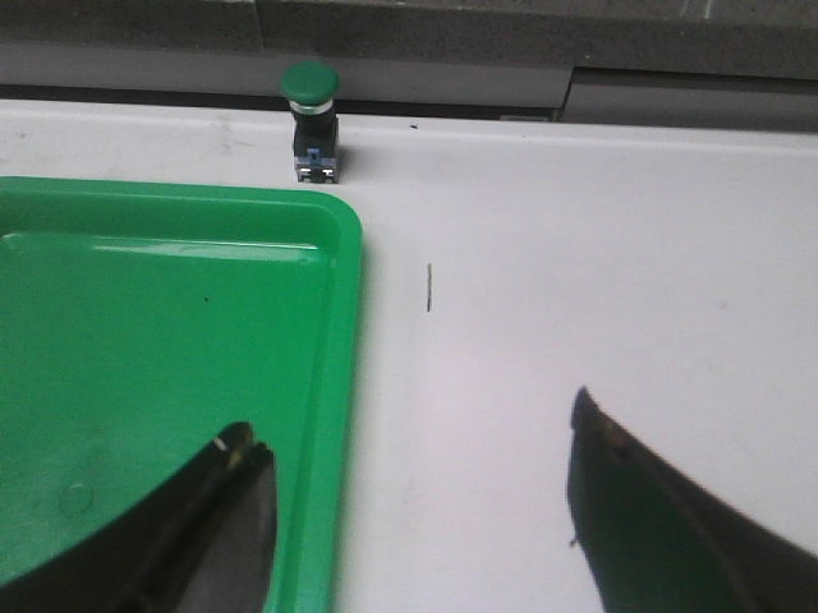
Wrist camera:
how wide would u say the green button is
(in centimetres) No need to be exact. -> 4
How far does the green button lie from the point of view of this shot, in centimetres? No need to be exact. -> 40
